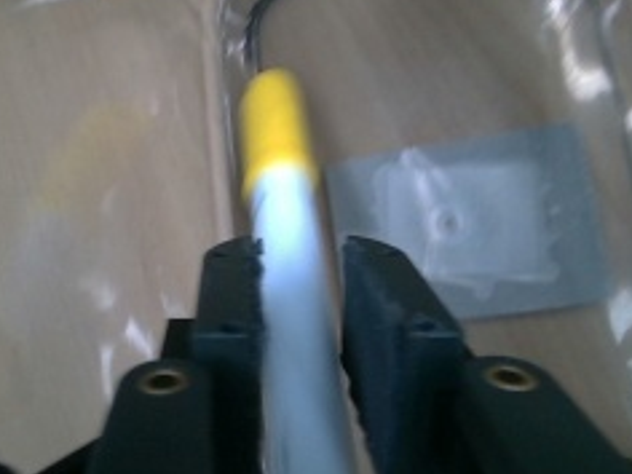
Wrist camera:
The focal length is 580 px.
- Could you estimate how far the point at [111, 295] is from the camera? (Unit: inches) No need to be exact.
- I'd estimate 7 in.
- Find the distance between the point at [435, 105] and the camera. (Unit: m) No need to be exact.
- It's about 0.18 m away.
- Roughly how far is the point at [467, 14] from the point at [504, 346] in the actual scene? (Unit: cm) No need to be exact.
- 10 cm or so.
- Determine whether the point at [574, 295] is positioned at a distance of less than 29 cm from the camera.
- yes
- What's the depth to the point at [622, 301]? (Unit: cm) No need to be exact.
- Around 16 cm.
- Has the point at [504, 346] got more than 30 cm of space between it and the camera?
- no
